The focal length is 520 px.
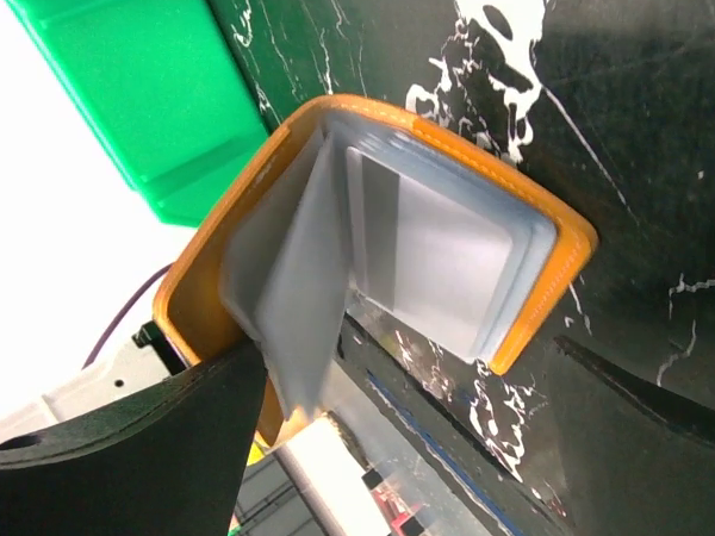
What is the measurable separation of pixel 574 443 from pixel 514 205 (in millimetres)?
60

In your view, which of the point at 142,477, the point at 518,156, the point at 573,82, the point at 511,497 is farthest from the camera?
the point at 511,497

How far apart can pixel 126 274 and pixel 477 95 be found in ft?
2.471

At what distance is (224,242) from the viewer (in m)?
0.133

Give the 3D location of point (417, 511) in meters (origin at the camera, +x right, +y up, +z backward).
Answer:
(0.084, -0.338, -0.705)

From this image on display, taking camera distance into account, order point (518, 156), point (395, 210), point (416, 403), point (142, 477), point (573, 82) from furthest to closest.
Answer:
point (416, 403) > point (395, 210) > point (518, 156) > point (573, 82) > point (142, 477)

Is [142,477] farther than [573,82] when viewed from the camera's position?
No

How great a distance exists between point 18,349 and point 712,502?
2.820ft

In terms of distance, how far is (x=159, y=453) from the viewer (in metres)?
0.089

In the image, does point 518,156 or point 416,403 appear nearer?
point 518,156

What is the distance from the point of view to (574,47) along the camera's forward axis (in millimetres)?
99

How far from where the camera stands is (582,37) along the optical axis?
9.6 cm

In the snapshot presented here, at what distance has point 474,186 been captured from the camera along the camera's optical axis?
0.436 feet

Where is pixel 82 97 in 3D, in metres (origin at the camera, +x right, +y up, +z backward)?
(-0.126, 0.079, -0.251)

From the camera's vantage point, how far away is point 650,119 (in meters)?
0.093

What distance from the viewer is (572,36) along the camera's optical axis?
98mm

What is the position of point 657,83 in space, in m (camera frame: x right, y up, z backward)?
(0.054, 0.033, -0.088)

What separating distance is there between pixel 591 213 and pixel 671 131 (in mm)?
32

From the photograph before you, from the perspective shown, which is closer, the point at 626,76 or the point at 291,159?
the point at 626,76

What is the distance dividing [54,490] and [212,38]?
26.2 centimetres

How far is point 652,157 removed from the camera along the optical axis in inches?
3.81

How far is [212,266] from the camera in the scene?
0.434 ft

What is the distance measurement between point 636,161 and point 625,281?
1.35 inches
